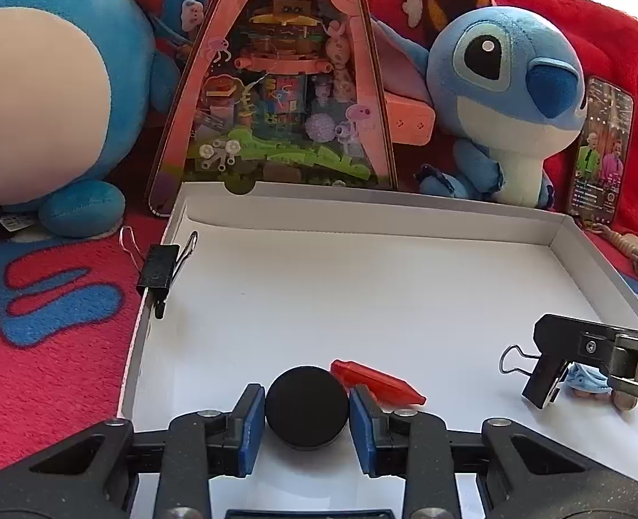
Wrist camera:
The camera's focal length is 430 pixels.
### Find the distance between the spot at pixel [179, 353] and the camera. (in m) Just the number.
0.186

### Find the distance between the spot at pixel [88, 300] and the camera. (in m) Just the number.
0.207

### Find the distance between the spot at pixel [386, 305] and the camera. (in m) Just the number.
0.239

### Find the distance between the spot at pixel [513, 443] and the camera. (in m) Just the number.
0.085

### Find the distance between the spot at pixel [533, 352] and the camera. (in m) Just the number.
0.225

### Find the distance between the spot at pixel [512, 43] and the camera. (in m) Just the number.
0.246

